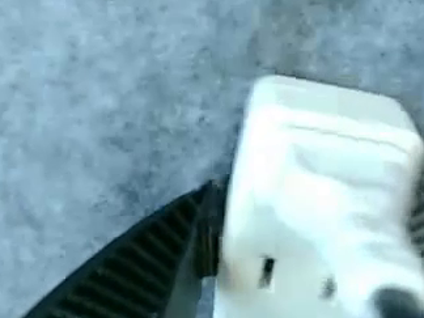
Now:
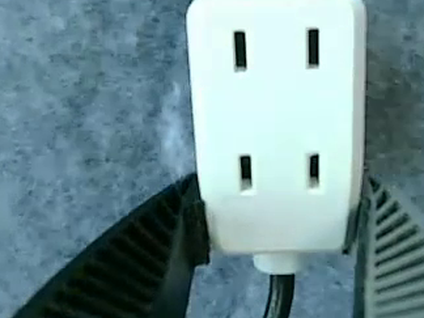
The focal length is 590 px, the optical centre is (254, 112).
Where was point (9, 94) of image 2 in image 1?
[56, 182]
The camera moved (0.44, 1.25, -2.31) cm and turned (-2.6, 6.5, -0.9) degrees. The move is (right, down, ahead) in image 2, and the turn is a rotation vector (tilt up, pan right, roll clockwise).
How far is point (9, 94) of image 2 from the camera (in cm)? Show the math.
Same point in image 1: (56, 182)
Lens distortion: small
With the camera's turn undone = (56, 182) rotated by (2.6, -6.5, 0.9) degrees = (-22, 154)
Parallax in y = 154 - 94 = 60 px
Pixels from centre = 154 - 112 = 42 px
Depth = (focal length * move down - pixels from centre * move ahead) / parallax = (590 * 1.25 - 42 * (-2.31)) / 60 = (737.5 - (-97.02)) / 60 = 834.52 / 60 = 13.9 cm
